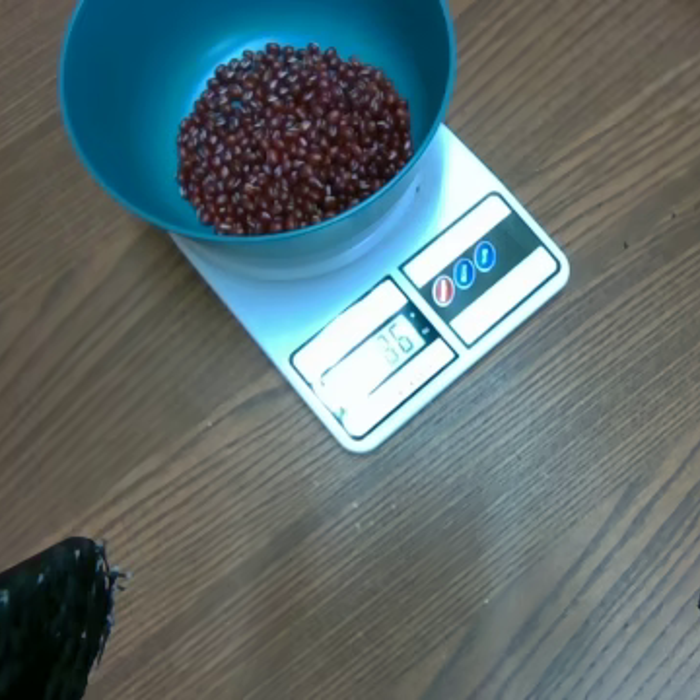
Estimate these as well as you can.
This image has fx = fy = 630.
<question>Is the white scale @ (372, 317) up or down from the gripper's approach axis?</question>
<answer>down</answer>
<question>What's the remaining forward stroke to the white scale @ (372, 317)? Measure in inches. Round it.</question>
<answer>9 in</answer>
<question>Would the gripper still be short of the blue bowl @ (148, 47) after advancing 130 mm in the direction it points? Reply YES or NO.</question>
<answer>YES</answer>
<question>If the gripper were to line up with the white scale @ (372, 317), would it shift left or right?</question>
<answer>left</answer>
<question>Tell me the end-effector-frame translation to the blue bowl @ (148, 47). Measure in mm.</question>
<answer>left by 131 mm, then up by 71 mm, then forward by 269 mm</answer>
